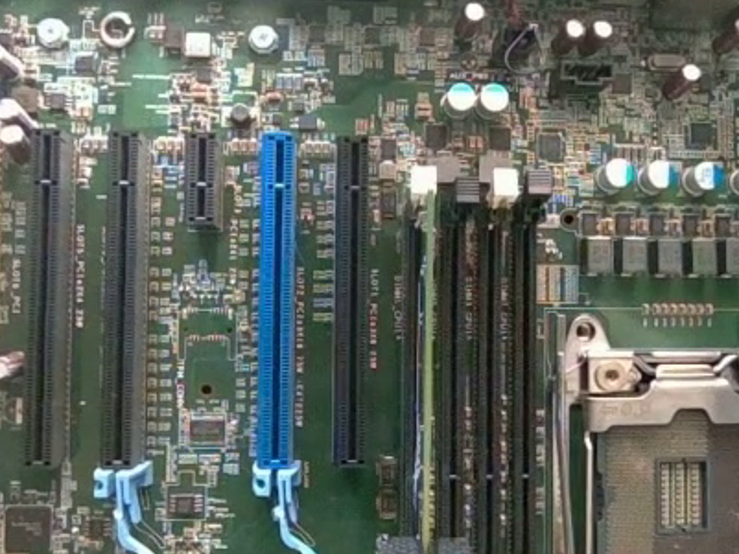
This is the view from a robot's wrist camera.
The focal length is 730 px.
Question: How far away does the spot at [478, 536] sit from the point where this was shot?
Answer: 0.202 m

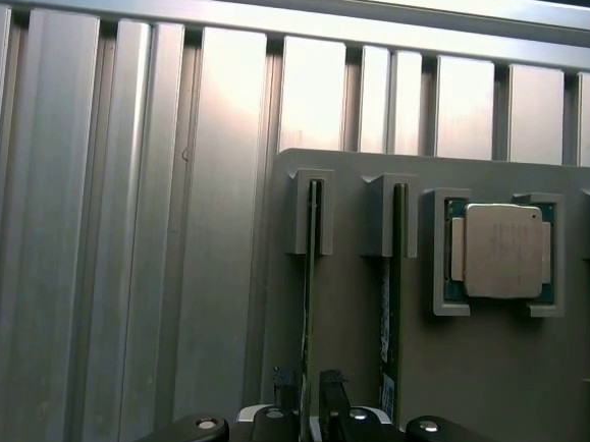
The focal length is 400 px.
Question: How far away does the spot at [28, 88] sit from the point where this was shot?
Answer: 0.184 m

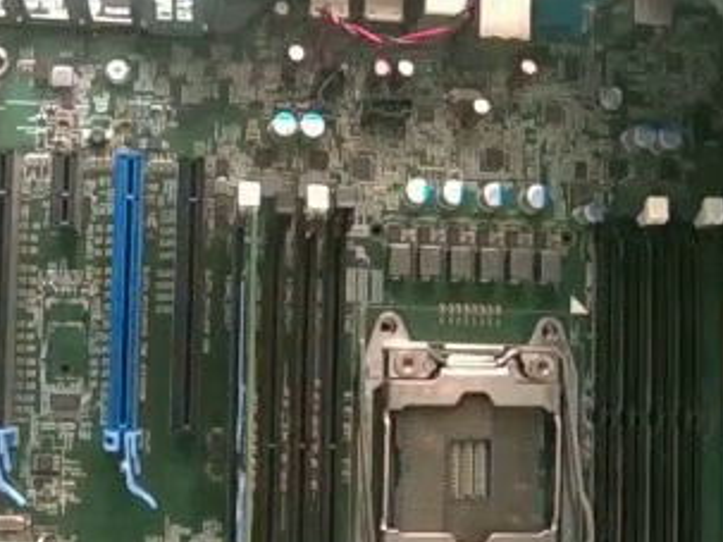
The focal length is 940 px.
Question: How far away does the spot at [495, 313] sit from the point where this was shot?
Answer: 0.332 m

